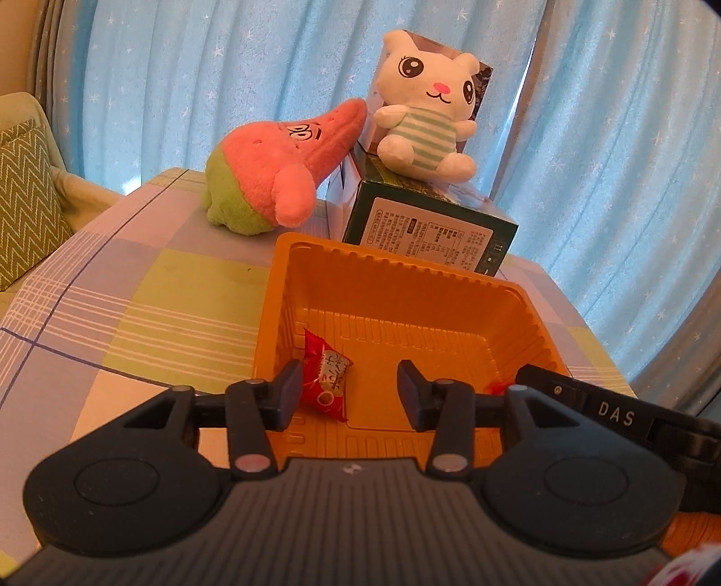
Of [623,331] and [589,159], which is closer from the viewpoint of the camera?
[589,159]

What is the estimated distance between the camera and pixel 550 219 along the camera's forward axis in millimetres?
658

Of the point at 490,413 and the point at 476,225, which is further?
the point at 476,225

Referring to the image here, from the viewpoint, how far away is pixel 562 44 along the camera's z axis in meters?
0.418

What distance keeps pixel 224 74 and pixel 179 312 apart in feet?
1.940

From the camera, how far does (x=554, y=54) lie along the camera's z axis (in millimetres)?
433

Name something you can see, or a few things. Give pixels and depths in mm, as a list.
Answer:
- orange plastic tray (451, 289): 330 mm

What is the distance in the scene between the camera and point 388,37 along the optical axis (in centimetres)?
32.4

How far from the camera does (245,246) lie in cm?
39.0

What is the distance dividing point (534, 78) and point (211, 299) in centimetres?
64.0

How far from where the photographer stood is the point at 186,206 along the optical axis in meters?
0.428

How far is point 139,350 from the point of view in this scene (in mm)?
230

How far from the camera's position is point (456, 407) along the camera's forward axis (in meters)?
0.084

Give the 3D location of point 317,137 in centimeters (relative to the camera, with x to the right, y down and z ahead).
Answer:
(-4.6, -19.4, 41.1)

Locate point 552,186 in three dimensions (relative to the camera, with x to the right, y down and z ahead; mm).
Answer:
(445, -218, 632)

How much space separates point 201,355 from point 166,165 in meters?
0.746

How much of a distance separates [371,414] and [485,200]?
317 millimetres

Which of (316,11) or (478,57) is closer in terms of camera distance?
(478,57)
